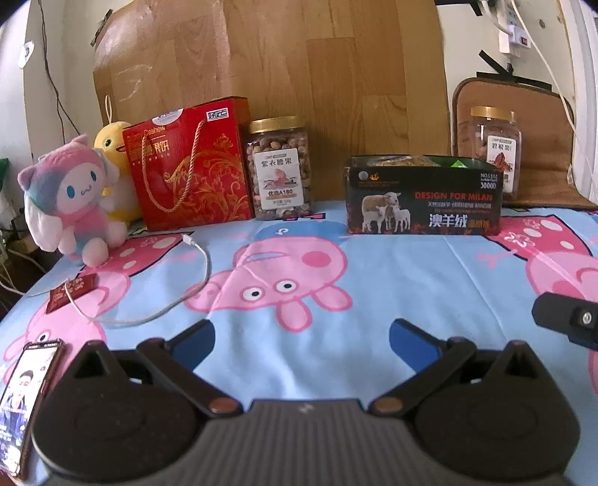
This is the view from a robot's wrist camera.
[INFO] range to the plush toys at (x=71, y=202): 28 centimeters
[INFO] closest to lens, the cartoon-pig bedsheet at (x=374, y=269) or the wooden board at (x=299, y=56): the cartoon-pig bedsheet
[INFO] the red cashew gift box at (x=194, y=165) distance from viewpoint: 39 centimeters
